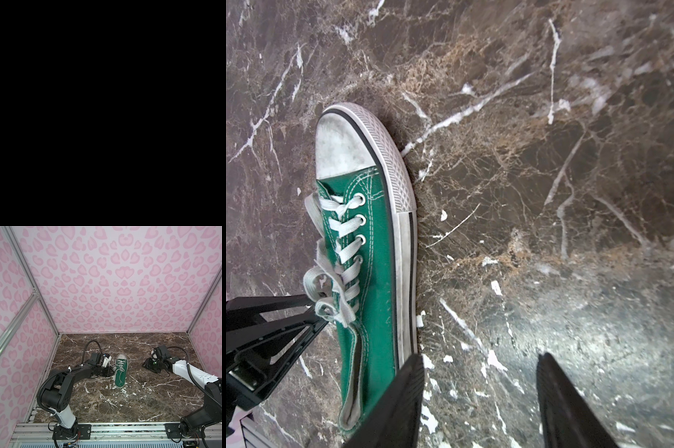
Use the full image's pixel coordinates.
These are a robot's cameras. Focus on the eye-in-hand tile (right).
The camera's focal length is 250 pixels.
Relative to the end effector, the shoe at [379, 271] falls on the left.
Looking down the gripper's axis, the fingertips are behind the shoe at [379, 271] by 11.2 cm.
